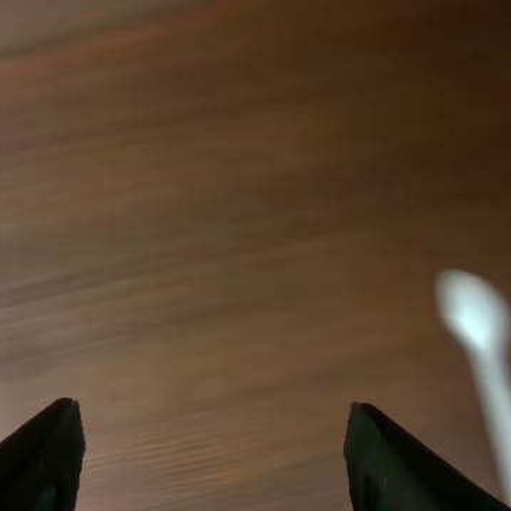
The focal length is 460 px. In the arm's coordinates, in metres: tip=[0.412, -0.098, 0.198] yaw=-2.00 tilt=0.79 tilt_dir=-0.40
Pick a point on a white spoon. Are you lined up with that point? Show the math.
White spoon: at (474, 307)
Going straight down, the gripper lands at: (224, 425)
Gap right in the picture ≈ 0.168 m
Gap up in the picture ≈ 0.075 m
Picture right, in the arm's axes = (cos(yaw), sin(yaw)) = (cos(-2.00), sin(-2.00)) = (-0.416, -0.909)
Picture up, in the arm's axes = (-sin(yaw), cos(yaw)) = (0.909, -0.416)
Move = gap right × picture right + gap up × picture up = 0.168 × (-0.416, -0.909) + 0.075 × (0.909, -0.416) = (-0.002, -0.184) m
New position = tip + move = (0.412, -0.098) + (-0.002, -0.184) = (0.410, -0.282) m
Length of the move = √((-0.002)² + (-0.184)²) = 0.184 m
Lined up (within 0.02 m)? 0.184 ≥ 0.02, so no
